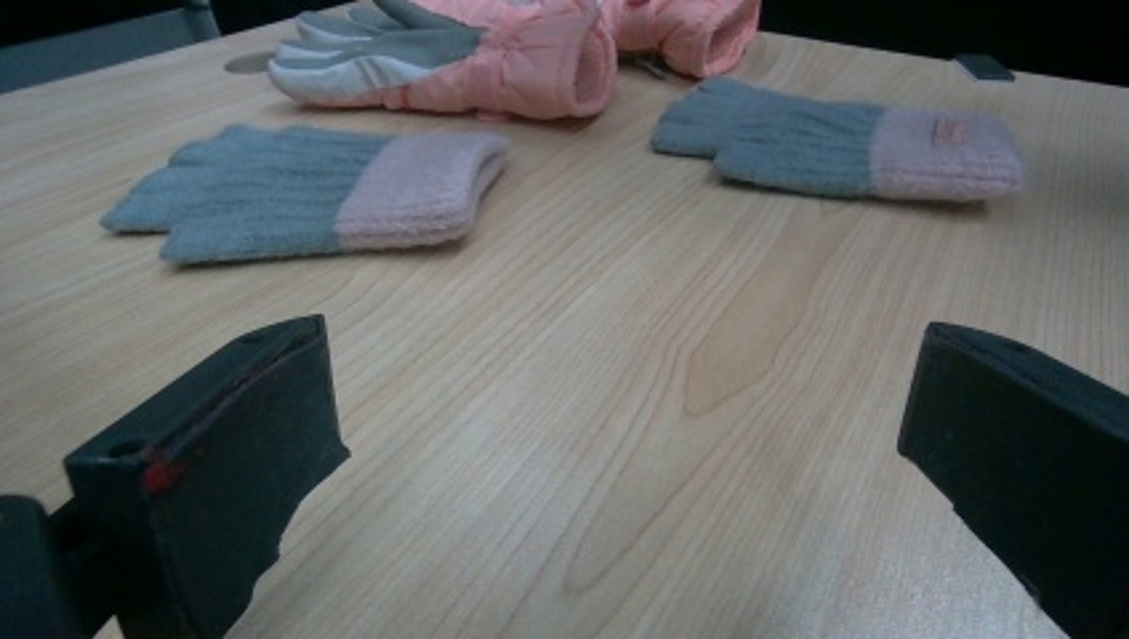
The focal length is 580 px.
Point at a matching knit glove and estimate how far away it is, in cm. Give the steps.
Pixel: (296, 193)
Opposite edges: (125, 199), (495, 180)
Span in pixels = sqrt((495 - 125)**2 + (199 - 180)**2) = 370 px
Actual span ~ 15.7 cm
Depth = focal length * actual span / span in pixels = 580 * 15.7 / 370 = 24.6 cm
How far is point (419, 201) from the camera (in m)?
0.219
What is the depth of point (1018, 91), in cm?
34.3
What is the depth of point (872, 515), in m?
0.137
